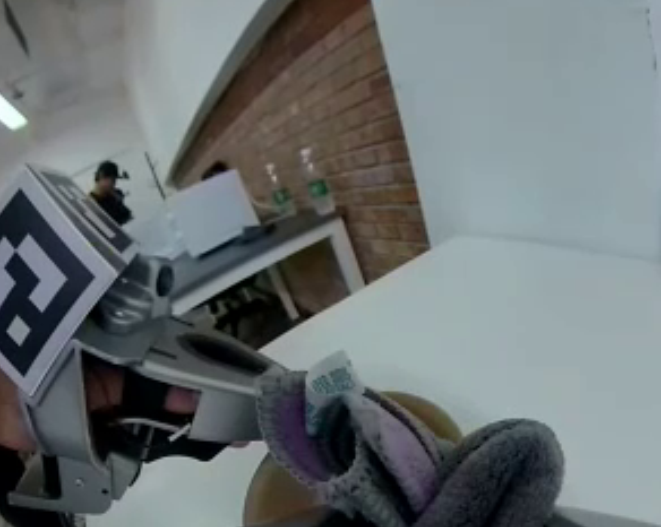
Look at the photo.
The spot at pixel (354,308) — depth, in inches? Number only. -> 16.6
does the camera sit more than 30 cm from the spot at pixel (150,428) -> No
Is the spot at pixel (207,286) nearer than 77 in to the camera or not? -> Yes
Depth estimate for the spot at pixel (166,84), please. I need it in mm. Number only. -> 2230
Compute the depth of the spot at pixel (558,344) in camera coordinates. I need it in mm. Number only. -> 222
